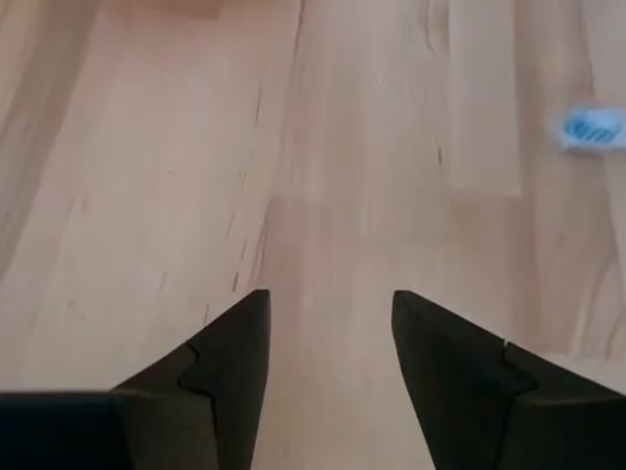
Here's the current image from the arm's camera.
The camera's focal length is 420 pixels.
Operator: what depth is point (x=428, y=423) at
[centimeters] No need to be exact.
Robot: 9cm
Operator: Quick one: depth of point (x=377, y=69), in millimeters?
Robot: 246mm
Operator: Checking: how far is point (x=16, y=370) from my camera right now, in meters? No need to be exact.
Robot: 0.17m
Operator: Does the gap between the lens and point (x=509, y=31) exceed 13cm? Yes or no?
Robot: yes
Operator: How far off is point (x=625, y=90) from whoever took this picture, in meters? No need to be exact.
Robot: 0.27m
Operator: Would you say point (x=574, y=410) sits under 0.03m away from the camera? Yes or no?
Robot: no
